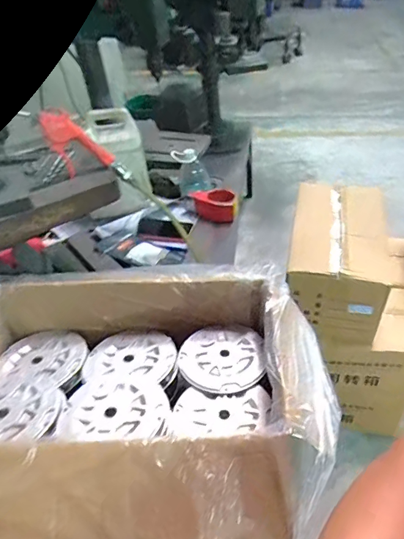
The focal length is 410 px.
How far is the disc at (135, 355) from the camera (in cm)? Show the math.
Endpoints: (82, 366), (176, 371)
Physical size ≈ 14.7 cm
Size in pixels = √((176 − 82)² + (371 − 366)²) = 94 px
Depth = focal length × physical size ÷ size in pixels = 410 × 14.7 ÷ 94 = 64.1 cm
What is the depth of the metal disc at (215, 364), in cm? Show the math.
Endpoints: (177, 360), (265, 360)
Physical size ≈ 13.7 cm
Size in pixels = 265 − 177 = 88 px
Depth = focal length × physical size ÷ size in pixels = 410 × 13.7 ÷ 88 = 63.8 cm
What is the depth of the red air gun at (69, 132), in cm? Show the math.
Endpoints: (43, 111), (107, 167)
Physical size ≈ 14.0 cm
Size in pixels = √((107 − 43)² + (167 − 111)²) = 85 px
Depth = focal length × physical size ÷ size in pixels = 410 × 14.0 ÷ 85 = 67.5 cm
